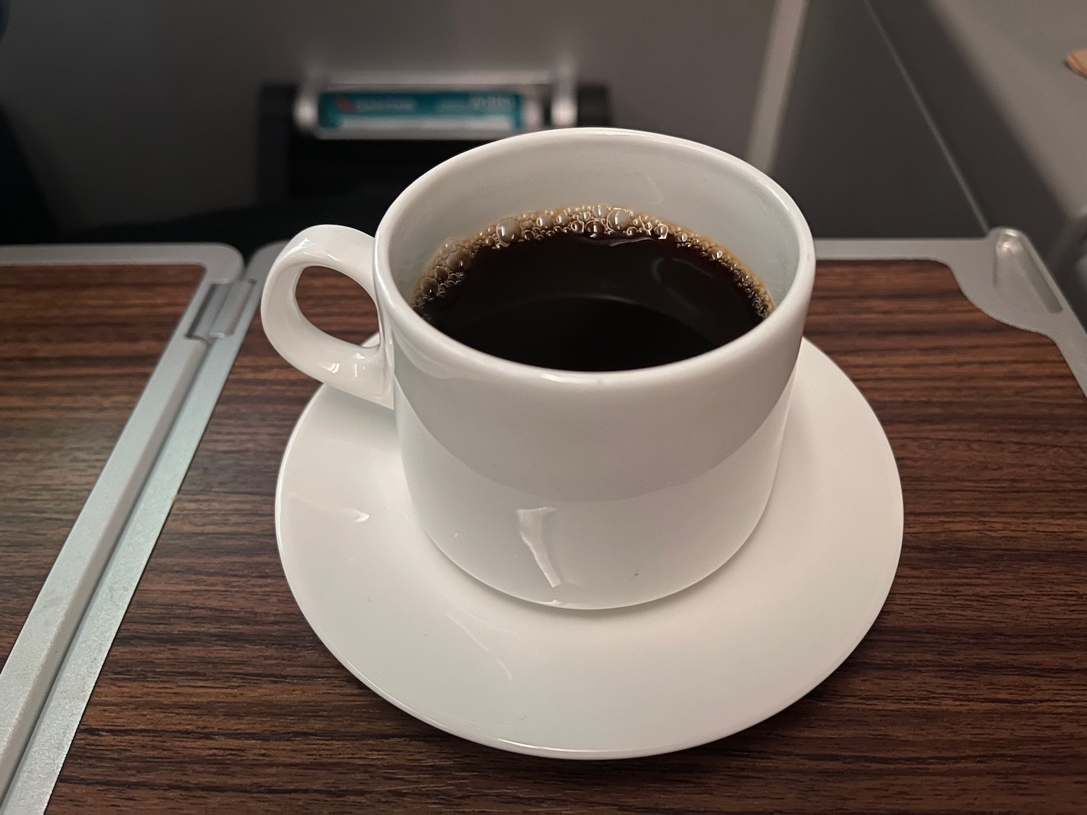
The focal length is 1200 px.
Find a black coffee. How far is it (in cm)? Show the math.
Location: (588, 290)
Opposite edges: (415, 287), (767, 297)
Span in pixels = sqrt((767 - 415)^2 + (297 - 287)^2) = 352 px
Real span: about 7.7 cm
Depth = focal length * real span / span in pixels = 1200 * 7.7 / 352 = 26.2 cm
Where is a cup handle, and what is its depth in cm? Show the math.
Location: (311, 338)
Opposite edges: (300, 232), (352, 395)
Span in pixels = sqrt((352 - 300)^2 + (395 - 232)^2) = 171 px
Real span: about 3.5 cm
Depth = focal length * real span / span in pixels = 1200 * 3.5 / 171 = 24.6 cm
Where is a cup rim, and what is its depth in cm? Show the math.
Location: (589, 378)
Opposite edges: (374, 271), (814, 274)
Span in pixels = sqrt((814 - 374)^2 + (274 - 271)^2) = 440 px
Real span: about 7.4 cm
Depth = focal length * real span / span in pixels = 1200 * 7.4 / 440 = 20.2 cm
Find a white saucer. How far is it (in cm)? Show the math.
Location: (593, 654)
Opposite edges: (298, 602), (889, 584)
Span in pixels = sqrt((889 - 298)^2 + (602 - 584)^2) = 591 px
Real span: about 11.2 cm
Depth = focal length * real span / span in pixels = 1200 * 11.2 / 591 = 22.7 cm
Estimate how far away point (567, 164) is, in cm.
25.4
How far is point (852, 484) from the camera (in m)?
0.246
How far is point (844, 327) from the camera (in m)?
0.310
